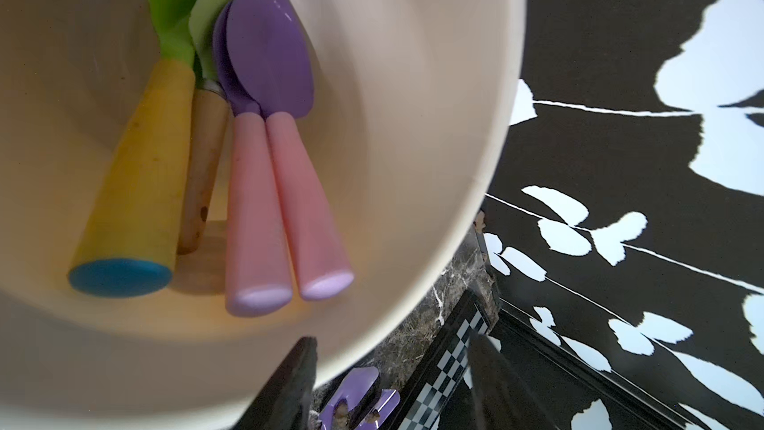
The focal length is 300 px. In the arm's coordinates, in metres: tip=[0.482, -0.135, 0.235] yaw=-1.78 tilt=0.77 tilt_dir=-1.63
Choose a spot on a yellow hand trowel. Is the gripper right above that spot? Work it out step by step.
Yellow hand trowel: pixel (124, 262)
Where the gripper would land: (309, 274)
Error right in the image ~ -0.054 m
Error up in the image ~ 0.027 m
Image right, in the arm's axes = (cos(yaw), sin(yaw)) = (cos(-1.78), sin(-1.78)) = (-0.208, -0.978)
Image up, in the arm's axes = (-sin(yaw), cos(yaw)) = (0.978, -0.208)
Move = error right * image right + error up * image up = -0.054 * (-0.208, -0.978) + 0.027 * (0.978, -0.208) = (0.038, 0.047) m
Target = tip + move = (0.482, -0.135) + (0.038, 0.047) = (0.520, -0.088) m
Distance to move = sqrt(0.038**2 + 0.047**2) = 0.060 m
Lined up (within 0.02 m)? 0.060 >= 0.02, so no
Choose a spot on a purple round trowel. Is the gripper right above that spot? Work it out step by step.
Purple round trowel: pixel (266, 47)
Where the gripper would land: (309, 274)
Error right in the image ~ 0.038 m, ignoring height (the point only appears left of the landing spot because of the viewpoint)
Error up in the image ~ 0.085 m
Image right, in the arm's axes = (cos(yaw), sin(yaw)) = (cos(-1.78), sin(-1.78)) = (-0.208, -0.978)
Image up, in the arm's axes = (-sin(yaw), cos(yaw)) = (0.978, -0.208)
Move = error right * image right + error up * image up = 0.038 * (-0.208, -0.978) + 0.085 * (0.978, -0.208) = (0.075, -0.055) m
Target = tip + move = (0.482, -0.135) + (0.075, -0.055) = (0.557, -0.190) m
Distance to move = sqrt(0.075**2 + (-0.055)**2) = 0.093 m
Lined up (within 0.02 m)? 0.093 >= 0.02, so no
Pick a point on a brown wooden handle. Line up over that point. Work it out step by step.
Brown wooden handle: pixel (210, 112)
Where the gripper would land: (309, 274)
Error right in the image ~ -0.005 m
Error up in the image ~ 0.054 m
Image right, in the arm's axes = (cos(yaw), sin(yaw)) = (cos(-1.78), sin(-1.78)) = (-0.208, -0.978)
Image up, in the arm's axes = (-sin(yaw), cos(yaw)) = (0.978, -0.208)
Move = error right * image right + error up * image up = -0.005 * (-0.208, -0.978) + 0.054 * (0.978, -0.208) = (0.054, -0.006) m
Target = tip + move = (0.482, -0.135) + (0.054, -0.006) = (0.536, -0.141) m
Distance to move = sqrt(0.054**2 + (-0.006)**2) = 0.054 m
Lined up already (within 0.02 m)? 0.054 >= 0.02, so no
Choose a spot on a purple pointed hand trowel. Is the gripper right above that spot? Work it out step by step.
Purple pointed hand trowel: pixel (358, 382)
Where the gripper would land: (309, 274)
Error right in the image ~ 0.131 m
Error up in the image ~ -0.327 m
Image right, in the arm's axes = (cos(yaw), sin(yaw)) = (cos(-1.78), sin(-1.78)) = (-0.208, -0.978)
Image up, in the arm's axes = (-sin(yaw), cos(yaw)) = (0.978, -0.208)
Move = error right * image right + error up * image up = 0.131 * (-0.208, -0.978) + (-0.327) * (0.978, -0.208) = (-0.347, -0.060) m
Target = tip + move = (0.482, -0.135) + (-0.347, -0.060) = (0.135, -0.195) m
Distance to move = sqrt((-0.347)**2 + (-0.060)**2) = 0.352 m
Lined up (within 0.02 m)? 0.352 >= 0.02, so no
